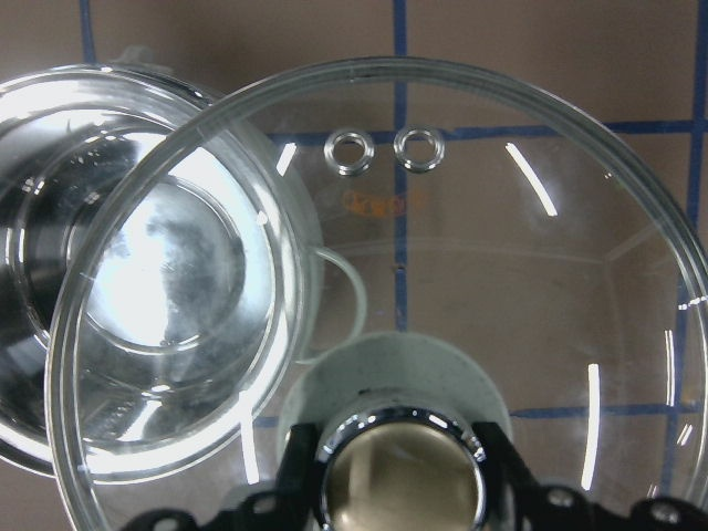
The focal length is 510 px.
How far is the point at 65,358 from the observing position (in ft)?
0.616

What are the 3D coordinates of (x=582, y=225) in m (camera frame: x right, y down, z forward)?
(0.174, -0.031, 0.396)

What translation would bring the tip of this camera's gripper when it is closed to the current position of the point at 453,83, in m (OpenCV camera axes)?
(0.023, -0.122, 0.023)

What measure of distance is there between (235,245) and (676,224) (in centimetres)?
28.3

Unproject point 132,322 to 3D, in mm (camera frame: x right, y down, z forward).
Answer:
(-168, 43, 387)

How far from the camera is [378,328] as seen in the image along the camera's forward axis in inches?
16.81

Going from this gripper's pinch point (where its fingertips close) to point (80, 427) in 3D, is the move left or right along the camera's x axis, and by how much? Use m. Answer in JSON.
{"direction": "left", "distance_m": 0.115}

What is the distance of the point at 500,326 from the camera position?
42.8cm

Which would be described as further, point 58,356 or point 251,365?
point 251,365

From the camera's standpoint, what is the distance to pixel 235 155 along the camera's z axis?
253 millimetres

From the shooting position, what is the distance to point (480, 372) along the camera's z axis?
0.151 m

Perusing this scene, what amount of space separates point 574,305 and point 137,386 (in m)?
0.346

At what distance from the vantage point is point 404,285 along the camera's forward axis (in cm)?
42.3

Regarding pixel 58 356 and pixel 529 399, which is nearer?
pixel 58 356

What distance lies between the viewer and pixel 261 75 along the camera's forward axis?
1.305ft

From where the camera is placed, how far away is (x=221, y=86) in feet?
1.309

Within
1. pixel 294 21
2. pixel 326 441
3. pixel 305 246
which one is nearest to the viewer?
pixel 326 441

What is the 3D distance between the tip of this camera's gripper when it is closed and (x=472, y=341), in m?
0.282

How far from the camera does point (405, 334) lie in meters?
0.154

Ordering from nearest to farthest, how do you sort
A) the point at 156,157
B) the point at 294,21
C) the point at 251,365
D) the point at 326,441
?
the point at 326,441, the point at 156,157, the point at 251,365, the point at 294,21

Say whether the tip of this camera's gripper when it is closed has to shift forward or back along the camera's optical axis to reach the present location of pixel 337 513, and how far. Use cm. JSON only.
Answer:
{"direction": "back", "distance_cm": 3.5}

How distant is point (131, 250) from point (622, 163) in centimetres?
33.0

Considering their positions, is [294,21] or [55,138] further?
[294,21]

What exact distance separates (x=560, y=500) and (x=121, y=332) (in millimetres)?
355

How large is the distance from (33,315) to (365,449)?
34.0 centimetres

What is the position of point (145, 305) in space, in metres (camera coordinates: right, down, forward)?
(-0.158, 0.030, 0.386)

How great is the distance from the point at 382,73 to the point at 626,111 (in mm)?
301
